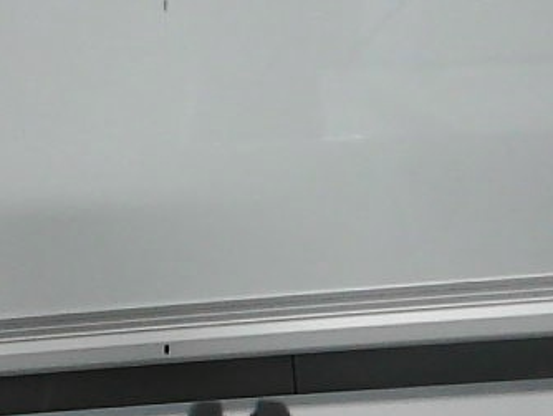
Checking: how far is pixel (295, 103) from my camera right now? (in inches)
Around 7 in.

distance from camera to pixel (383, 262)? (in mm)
Around 207 mm.

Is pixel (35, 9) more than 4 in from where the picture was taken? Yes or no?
Yes.

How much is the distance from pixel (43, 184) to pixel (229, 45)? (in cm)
Around 6 cm.

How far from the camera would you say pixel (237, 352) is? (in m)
Around 0.22 m.

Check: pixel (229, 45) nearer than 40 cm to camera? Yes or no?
Yes.

